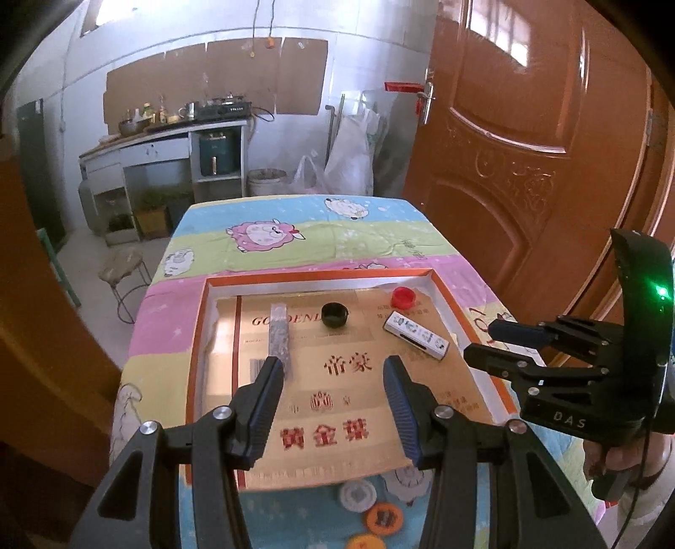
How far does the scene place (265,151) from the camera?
1.683m

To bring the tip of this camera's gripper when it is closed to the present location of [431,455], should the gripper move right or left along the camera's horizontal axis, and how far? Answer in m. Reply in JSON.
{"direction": "right", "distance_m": 0.029}

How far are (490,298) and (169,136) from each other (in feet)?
5.573

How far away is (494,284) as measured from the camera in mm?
649

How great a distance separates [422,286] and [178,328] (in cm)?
32.3

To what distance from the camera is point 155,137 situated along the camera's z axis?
1011 millimetres

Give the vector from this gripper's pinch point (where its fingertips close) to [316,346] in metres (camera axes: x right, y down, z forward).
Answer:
(-0.019, 0.018, 0.136)

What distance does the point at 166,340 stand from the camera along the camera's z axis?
0.244 metres

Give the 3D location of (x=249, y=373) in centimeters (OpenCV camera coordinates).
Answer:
(-8.1, 7.4, 23.1)

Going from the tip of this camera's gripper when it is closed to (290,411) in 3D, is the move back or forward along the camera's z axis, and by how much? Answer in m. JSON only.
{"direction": "forward", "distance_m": 0.081}

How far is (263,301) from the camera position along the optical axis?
30.6 centimetres

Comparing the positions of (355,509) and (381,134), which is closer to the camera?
(355,509)

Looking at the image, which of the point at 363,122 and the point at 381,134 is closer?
the point at 363,122

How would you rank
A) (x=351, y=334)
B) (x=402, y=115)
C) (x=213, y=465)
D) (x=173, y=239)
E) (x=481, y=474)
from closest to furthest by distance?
(x=213, y=465)
(x=481, y=474)
(x=351, y=334)
(x=173, y=239)
(x=402, y=115)

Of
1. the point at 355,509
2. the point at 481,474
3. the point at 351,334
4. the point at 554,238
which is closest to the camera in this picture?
the point at 355,509

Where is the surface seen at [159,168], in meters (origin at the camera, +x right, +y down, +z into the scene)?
(-1.261, -0.912, 1.380)

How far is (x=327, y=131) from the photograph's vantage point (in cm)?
170.2

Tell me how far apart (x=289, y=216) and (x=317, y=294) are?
23.2 centimetres

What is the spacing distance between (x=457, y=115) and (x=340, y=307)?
0.807 meters

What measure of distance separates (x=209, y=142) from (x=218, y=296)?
1.495 meters

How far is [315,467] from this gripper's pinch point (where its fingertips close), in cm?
11.8

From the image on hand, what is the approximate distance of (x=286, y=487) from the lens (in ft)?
0.464

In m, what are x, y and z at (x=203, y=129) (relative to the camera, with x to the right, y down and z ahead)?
(-0.746, -0.943, 1.111)

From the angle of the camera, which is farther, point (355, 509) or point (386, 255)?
point (386, 255)

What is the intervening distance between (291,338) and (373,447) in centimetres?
13.8

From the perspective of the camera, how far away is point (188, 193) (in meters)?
1.513

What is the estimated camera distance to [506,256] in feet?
1.950
